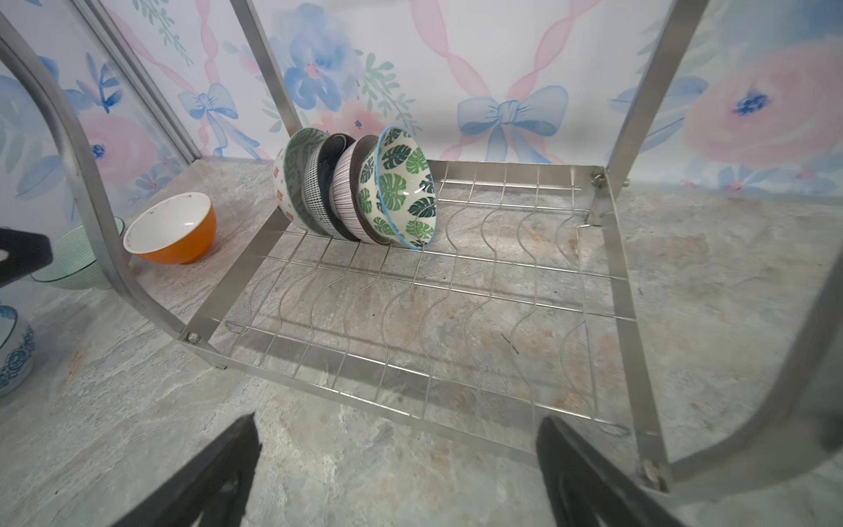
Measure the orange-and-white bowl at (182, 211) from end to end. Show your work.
Real span: about 12.1 cm
Endpoints: (126, 230), (215, 226)
Apparent span = sqrt((215 - 126)^2 + (230 - 226)^2) = 89 px
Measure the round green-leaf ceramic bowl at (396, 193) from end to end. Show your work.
Real span: about 11.6 cm
Endpoints: (396, 127), (396, 240)
Apparent span = 240 - 127 = 113 px
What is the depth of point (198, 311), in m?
0.281
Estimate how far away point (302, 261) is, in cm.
40.1
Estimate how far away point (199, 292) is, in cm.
39.6
